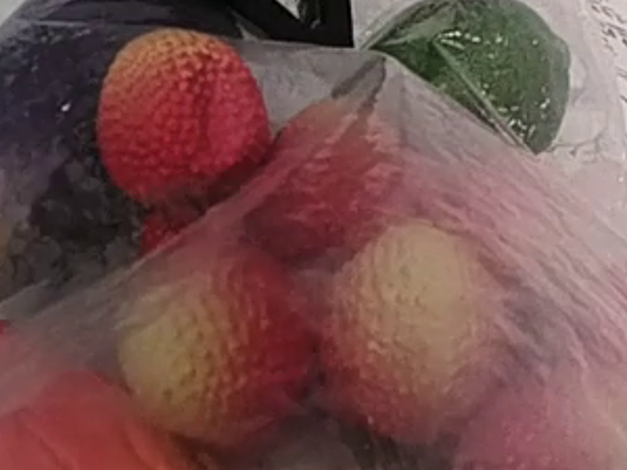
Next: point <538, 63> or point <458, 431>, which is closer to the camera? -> point <458, 431>
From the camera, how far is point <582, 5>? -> 39.5 cm
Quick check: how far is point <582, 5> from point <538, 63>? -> 21.6 cm
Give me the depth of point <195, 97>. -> 14.5 cm
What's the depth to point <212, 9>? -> 20.0 cm
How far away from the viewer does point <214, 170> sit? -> 14.7 cm
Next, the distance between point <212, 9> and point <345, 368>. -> 11.8 cm
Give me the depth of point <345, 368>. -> 13.4 cm
